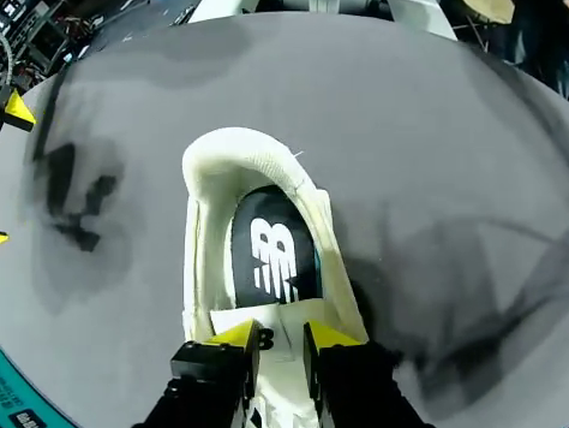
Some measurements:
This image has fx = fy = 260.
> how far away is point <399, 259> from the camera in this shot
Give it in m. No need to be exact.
In this image, the depth of point <399, 259> is roughly 0.19 m.
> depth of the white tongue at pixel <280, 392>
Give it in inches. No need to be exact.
The estimated depth of the white tongue at pixel <280, 392> from the camera is 4 in.
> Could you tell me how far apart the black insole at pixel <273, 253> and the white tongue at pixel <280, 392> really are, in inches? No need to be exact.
The actual distance between the black insole at pixel <273, 253> and the white tongue at pixel <280, 392> is close to 3 in.
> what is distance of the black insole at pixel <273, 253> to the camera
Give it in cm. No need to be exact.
The z-distance from the camera to the black insole at pixel <273, 253> is 16 cm.
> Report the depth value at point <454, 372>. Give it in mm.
The distance from the camera to point <454, 372> is 160 mm.
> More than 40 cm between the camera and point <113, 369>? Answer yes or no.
no
